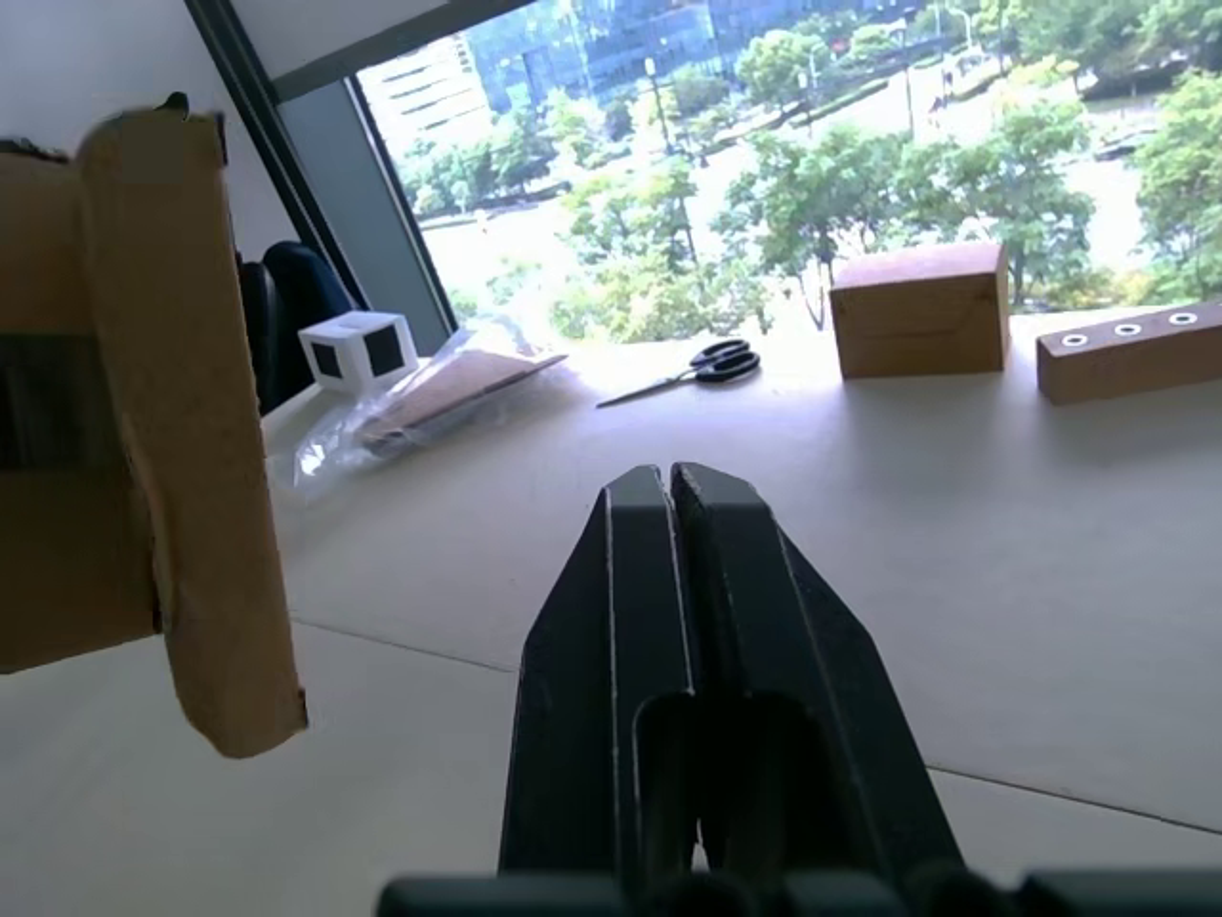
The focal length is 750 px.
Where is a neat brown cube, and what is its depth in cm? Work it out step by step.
Location: (919, 310)
Edge pixels: (834, 314), (1007, 306)
Size in the image = √((1007 − 834)² + (314 − 306)²) = 173 px
Physical size ≈ 9.6 cm
Depth = focal length × physical size / size in the image = 750 × 9.6 / 173 = 41.6 cm
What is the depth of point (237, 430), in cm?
9.9
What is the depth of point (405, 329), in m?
0.703
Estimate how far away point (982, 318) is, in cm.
42.8
